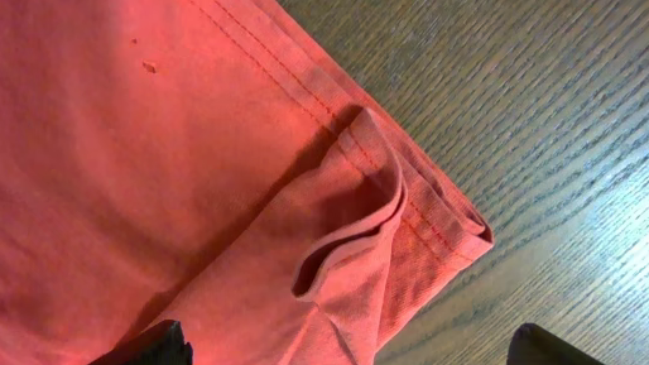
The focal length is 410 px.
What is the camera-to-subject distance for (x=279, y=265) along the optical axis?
157 millimetres

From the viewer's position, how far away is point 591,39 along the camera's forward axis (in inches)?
5.42

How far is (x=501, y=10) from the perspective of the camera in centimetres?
14.1

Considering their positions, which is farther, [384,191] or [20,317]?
[20,317]

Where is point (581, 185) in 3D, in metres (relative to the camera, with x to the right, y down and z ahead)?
(0.094, 0.001, 0.144)

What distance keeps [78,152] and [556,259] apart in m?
0.19

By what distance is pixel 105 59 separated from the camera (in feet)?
0.54

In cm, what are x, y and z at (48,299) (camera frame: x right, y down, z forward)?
(-11.9, 5.1, 18.1)

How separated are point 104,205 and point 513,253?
164 millimetres

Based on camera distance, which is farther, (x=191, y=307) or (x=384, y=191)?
(x=191, y=307)

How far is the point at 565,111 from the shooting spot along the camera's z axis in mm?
142

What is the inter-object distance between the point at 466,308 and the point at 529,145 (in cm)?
6.7

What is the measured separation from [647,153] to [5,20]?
247 mm

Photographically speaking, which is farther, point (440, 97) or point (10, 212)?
point (10, 212)

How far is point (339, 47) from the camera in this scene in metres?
0.15

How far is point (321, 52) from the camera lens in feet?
0.49

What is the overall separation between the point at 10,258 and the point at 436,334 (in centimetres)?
18.2

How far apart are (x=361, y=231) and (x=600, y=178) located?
0.294 ft

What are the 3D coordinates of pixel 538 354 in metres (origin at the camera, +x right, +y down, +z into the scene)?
(0.043, 0.034, 0.079)

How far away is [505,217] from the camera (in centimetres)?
15.0

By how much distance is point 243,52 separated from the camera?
0.508 ft
